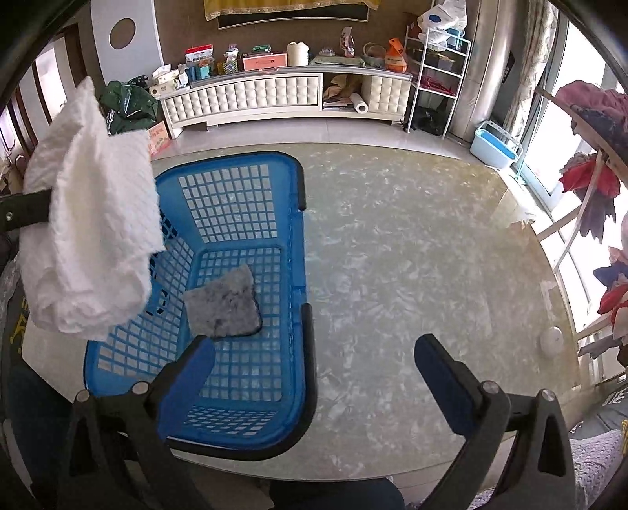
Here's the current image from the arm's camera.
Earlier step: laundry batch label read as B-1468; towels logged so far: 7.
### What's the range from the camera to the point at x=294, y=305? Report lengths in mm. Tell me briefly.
Depth: 144 mm.

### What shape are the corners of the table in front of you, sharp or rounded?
The table's corners look rounded.

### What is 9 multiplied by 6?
9 multiplied by 6 is 54.

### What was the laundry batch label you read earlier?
The laundry batch label was B-1468.

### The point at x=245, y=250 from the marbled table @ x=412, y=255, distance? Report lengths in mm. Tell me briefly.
Close to 236 mm.

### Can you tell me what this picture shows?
A blue laundry basket with a grey cloth inside sits on a marbled table, with a white towel held up beside it and a cluttered low cabinet and hanging clothes in the background.

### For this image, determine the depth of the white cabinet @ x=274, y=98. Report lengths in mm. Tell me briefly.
1266 mm or so.

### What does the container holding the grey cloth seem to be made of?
It seems to be made of plastic.

